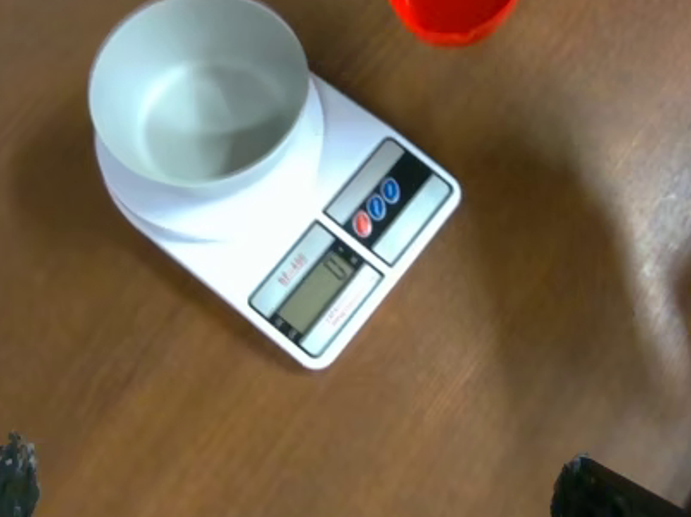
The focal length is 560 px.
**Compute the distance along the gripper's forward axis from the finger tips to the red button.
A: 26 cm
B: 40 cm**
A

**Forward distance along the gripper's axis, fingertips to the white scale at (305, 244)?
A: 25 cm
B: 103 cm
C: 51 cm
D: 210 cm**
A

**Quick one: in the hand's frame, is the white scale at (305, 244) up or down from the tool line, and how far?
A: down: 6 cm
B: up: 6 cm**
A

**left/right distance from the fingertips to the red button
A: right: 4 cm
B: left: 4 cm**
A

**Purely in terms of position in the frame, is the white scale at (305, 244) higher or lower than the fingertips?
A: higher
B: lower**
A

